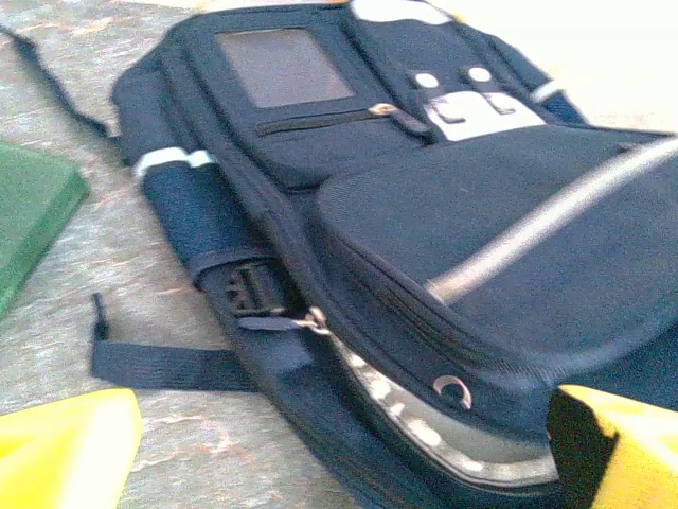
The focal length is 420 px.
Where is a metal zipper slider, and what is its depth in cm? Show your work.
Position in the image: (406, 121)
Edge pixels: (373, 105), (429, 132)
Span in pixels = sqrt((429 - 373)^2 + (132 - 105)^2) = 62 px
Real span ≈ 4.4 cm
Distance from the camera = focal length * real span / span in pixels = 420 * 4.4 / 62 = 29.8 cm
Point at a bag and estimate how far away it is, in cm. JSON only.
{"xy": [420, 249], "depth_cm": 19.8}
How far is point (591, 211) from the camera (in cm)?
21.3
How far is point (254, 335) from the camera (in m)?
0.219
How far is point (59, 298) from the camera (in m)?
0.256
